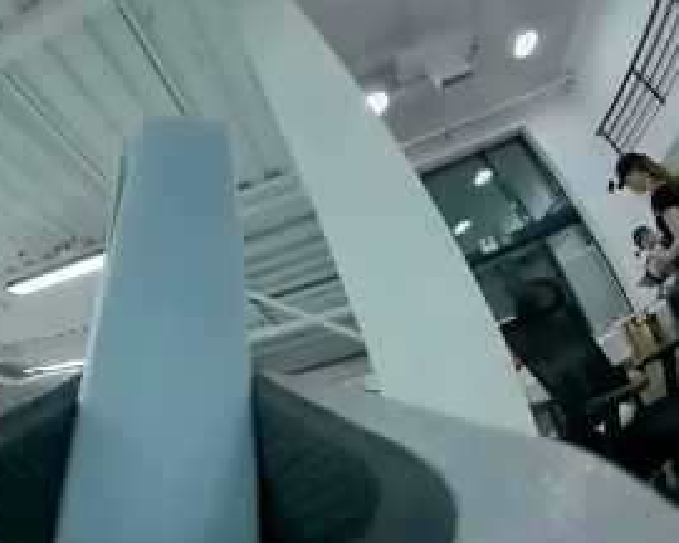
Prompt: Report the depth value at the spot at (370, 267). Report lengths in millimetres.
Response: 935

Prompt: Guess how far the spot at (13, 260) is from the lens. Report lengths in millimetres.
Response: 2647

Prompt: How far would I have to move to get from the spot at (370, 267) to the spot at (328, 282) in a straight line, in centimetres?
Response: 133.8

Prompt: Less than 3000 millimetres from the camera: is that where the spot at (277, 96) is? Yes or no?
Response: Yes

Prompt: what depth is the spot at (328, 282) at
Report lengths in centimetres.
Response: 226.5

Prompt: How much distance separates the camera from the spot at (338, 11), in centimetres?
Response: 505.9

